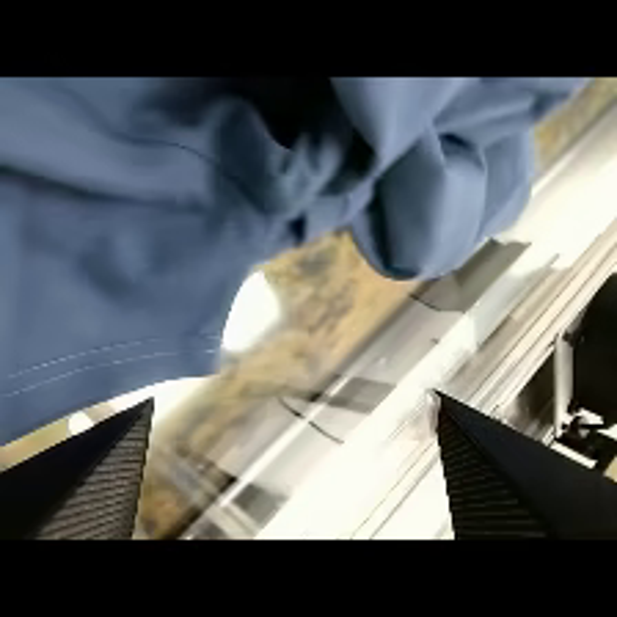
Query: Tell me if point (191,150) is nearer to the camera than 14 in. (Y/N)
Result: Y
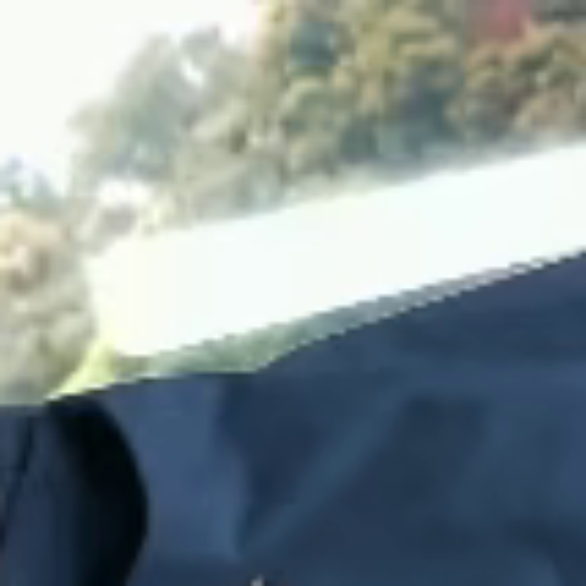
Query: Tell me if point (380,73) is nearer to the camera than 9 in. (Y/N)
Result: N
